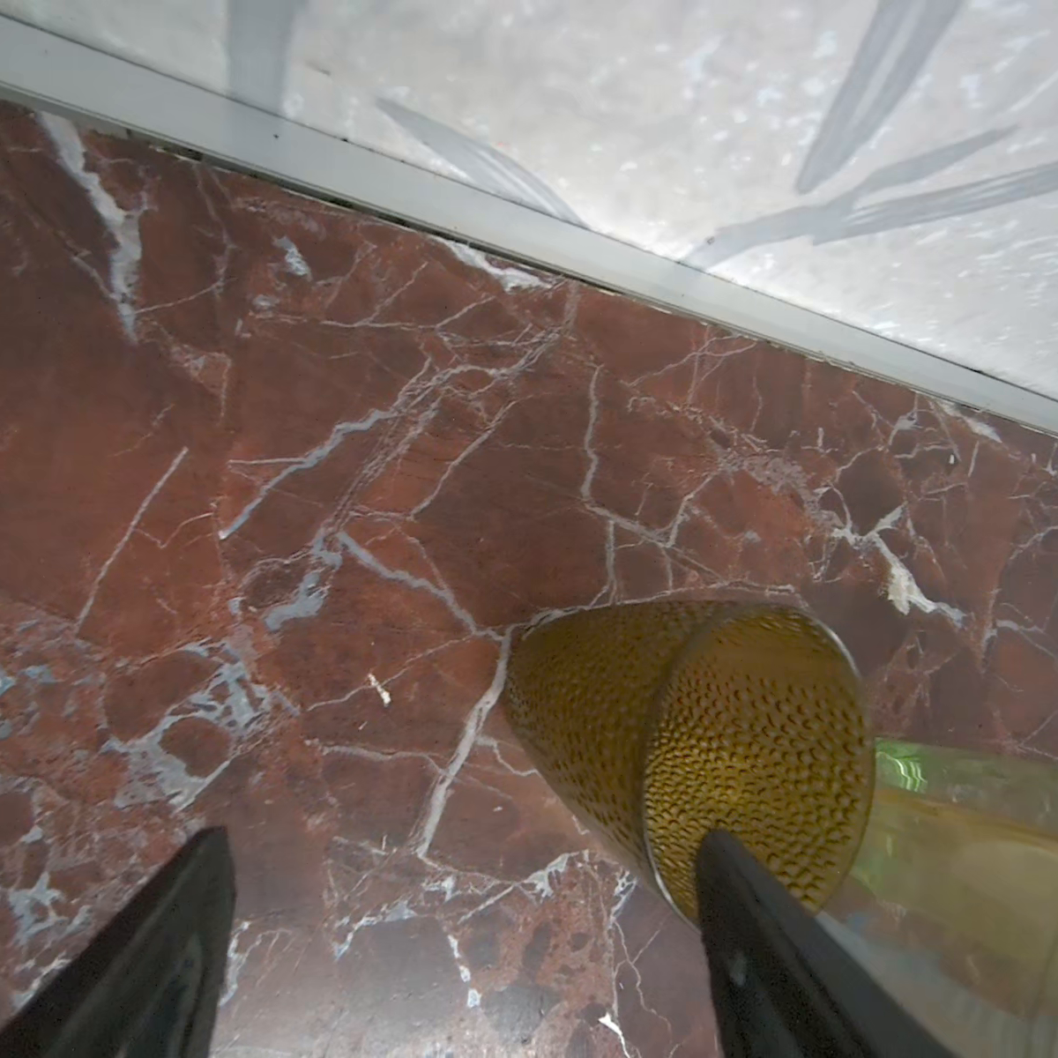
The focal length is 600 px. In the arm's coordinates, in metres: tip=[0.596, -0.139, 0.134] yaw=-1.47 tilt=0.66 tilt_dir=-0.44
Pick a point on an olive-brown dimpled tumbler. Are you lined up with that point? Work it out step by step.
Olive-brown dimpled tumbler: at (653, 707)
Where the gripper would land if lowered vertically: (335, 718)
Error right in the image: about 0.055 m
Error up in the image: about 0.017 m
Image right, in the arm's axes = (cos(yaw), sin(yaw)) = (cos(-1.47), sin(-1.47)) = (0.101, -0.995)
Image up, in the arm's axes = (-sin(yaw), cos(yaw)) = (0.995, 0.101)
Move = error right * image right + error up * image up = 0.055 * (0.101, -0.995) + 0.017 * (0.995, 0.101) = (0.022, -0.053) m
New position = tip + move = (0.596, -0.139) + (0.022, -0.053) = (0.618, -0.192) m
Length of the move = sqrt(0.022^2 + (-0.053)^2) = 0.057 m
Lined up (within 0.02 m)? 0.057 >= 0.02, so no
